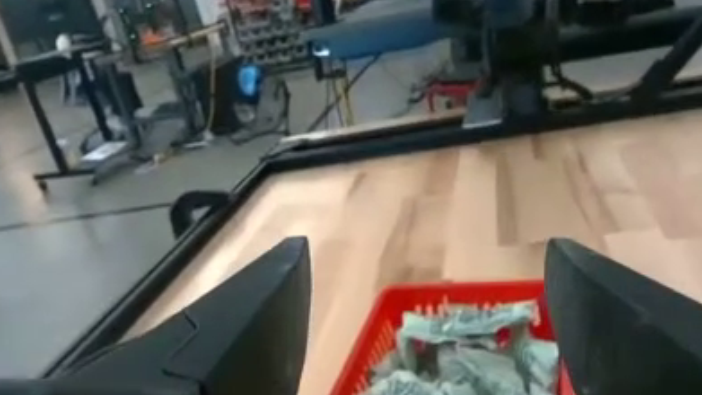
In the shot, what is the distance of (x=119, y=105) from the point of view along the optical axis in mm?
4217

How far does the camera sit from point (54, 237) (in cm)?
294.6

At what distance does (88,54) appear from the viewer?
415.1 centimetres

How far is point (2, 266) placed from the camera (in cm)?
280.3

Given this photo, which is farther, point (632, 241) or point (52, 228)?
point (52, 228)

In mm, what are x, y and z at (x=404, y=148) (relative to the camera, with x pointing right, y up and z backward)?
(71, 65, -757)

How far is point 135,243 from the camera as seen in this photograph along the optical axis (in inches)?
103.65

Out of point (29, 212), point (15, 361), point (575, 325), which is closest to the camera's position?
point (575, 325)

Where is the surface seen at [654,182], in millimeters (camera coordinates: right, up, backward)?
(281, 14, -523)

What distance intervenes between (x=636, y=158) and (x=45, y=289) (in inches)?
97.12

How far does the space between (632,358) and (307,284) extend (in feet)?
0.165

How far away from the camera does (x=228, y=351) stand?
6.6 cm

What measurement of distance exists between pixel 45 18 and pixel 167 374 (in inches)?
189.46

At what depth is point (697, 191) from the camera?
1.624 feet

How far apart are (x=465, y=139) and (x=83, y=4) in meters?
4.204

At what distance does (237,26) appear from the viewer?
12.711ft

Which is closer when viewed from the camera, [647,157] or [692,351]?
[692,351]

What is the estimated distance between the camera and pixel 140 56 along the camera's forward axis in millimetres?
4287

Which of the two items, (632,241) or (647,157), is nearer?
(632,241)

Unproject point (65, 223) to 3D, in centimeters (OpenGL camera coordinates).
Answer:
(-147.2, -13.0, -308.0)

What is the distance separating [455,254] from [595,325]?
41.5 centimetres

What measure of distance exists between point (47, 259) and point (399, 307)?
9.030ft

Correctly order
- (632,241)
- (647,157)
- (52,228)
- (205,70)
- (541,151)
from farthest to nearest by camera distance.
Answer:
(205,70) → (52,228) → (541,151) → (647,157) → (632,241)
